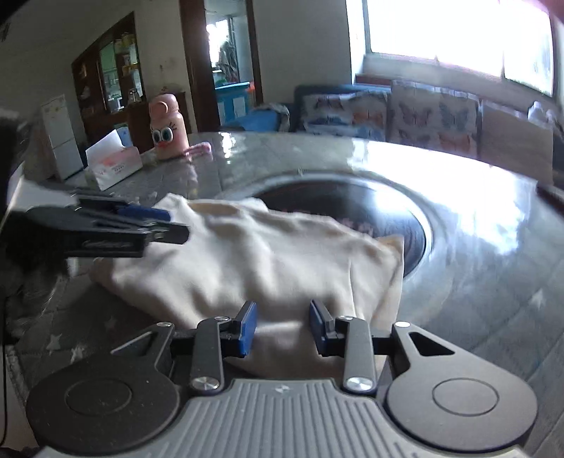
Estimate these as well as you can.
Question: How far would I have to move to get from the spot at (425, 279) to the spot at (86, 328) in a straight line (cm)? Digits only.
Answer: 33.2

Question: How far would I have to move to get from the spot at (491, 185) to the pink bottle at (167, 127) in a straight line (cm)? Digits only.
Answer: 70.5

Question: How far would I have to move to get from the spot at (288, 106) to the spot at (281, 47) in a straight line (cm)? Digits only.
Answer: 64.7

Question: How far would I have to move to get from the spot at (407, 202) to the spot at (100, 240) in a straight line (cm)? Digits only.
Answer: 36.4

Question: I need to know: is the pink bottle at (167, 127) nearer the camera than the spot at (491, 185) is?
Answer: No.

